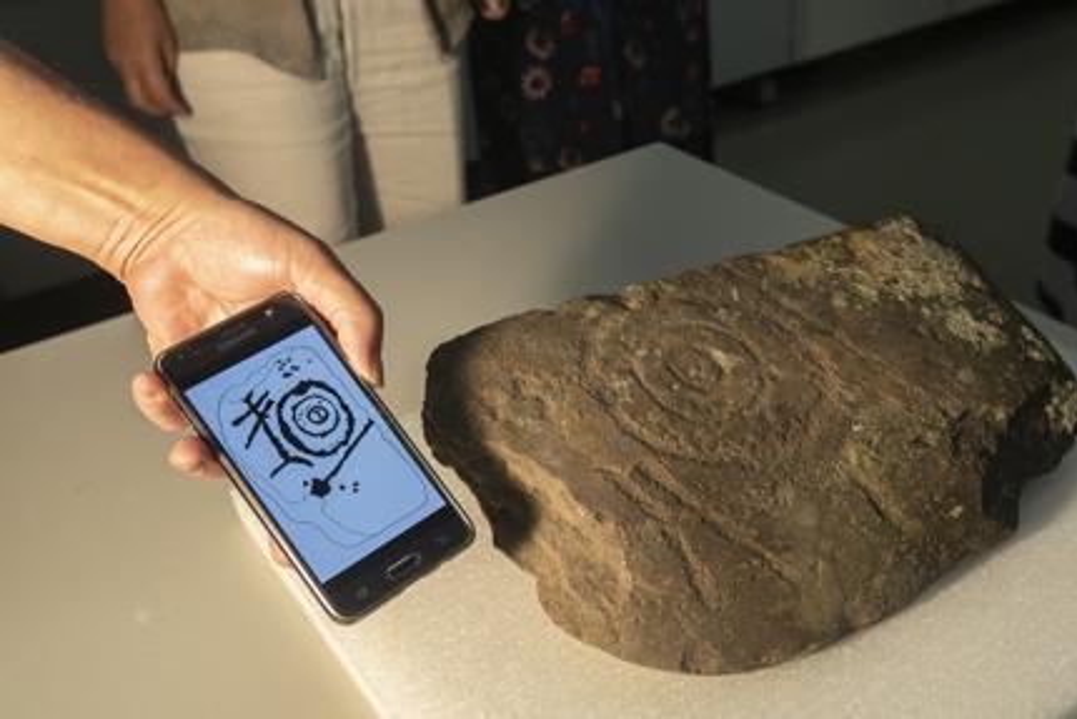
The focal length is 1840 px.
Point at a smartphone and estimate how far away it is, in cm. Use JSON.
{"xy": [316, 454], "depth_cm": 85.4}
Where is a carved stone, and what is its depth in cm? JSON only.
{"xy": [755, 442], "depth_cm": 86.4}
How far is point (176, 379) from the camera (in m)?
0.855
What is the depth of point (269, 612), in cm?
92.8
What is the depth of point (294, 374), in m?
0.872
